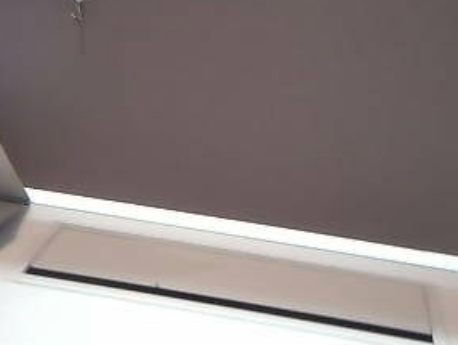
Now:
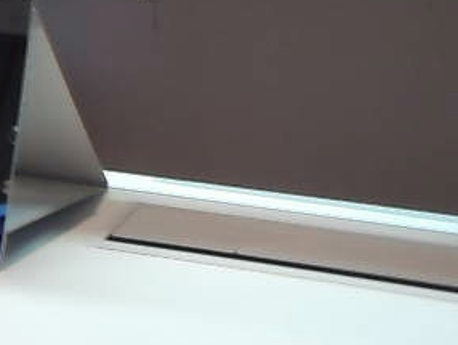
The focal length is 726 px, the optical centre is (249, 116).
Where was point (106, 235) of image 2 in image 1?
[25, 265]
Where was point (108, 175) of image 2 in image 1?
[30, 192]
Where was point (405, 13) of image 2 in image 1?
[333, 50]
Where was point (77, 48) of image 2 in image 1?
out of view
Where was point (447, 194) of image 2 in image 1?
[366, 224]
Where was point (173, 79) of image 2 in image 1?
[99, 101]
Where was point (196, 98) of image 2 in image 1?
[121, 121]
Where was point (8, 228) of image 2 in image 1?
out of view
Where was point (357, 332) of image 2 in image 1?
out of view
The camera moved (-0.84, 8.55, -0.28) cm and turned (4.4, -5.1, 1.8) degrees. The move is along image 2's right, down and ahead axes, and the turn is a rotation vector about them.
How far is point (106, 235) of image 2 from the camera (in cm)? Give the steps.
Same point in image 1: (25, 265)
Lens distortion: small
Corrected for the turn = (25, 265) rotated by (-4.4, 5.1, -1.8) degrees = (96, 326)
Parallax in y = 326 - 235 = 91 px
Pixels from centre = 326 - 116 = 210 px
Depth = (focal length * move down - pixels from centre * move ahead) / parallax = (726 * 8.55 - 210 * (-0.28)) / 91 = (6207.3 - (-58.8)) / 91 = 6266.1 / 91 = 68.9 cm
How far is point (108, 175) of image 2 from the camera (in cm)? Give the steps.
Same point in image 1: (30, 192)
Lens distortion: small
Corrected for the turn = (30, 192) rotated by (-4.4, 5.1, -1.8) degrees = (100, 252)
Parallax in y = 252 - 175 = 77 px
Pixels from centre = 252 - 116 = 136 px
Depth = (focal length * move down - pixels from centre * move ahead) / parallax = (726 * 8.55 - 136 * (-0.28)) / 77 = (6207.3 - (-38.08)) / 77 = 6245.38 / 77 = 81.1 cm
